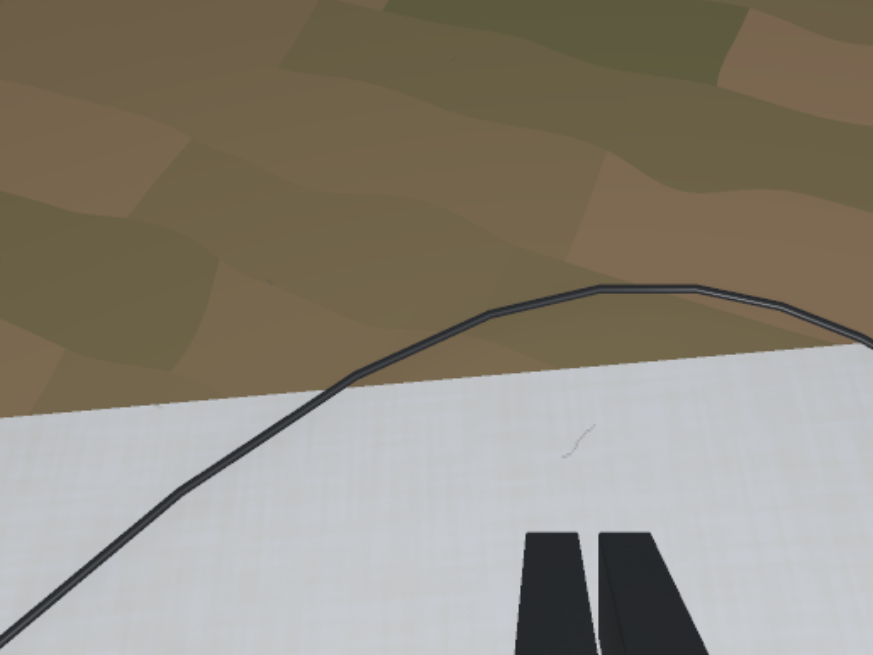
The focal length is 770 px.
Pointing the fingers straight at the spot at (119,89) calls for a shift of 0.184 metres to the left and 0.115 metres up.
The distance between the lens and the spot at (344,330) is 0.266 metres.
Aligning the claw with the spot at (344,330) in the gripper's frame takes 0.073 metres to the left and 0.022 metres up.
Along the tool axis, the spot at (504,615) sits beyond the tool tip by 0.088 metres.
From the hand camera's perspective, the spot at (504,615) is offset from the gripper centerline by 0.052 metres down.
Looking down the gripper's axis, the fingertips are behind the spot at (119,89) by 0.204 metres.
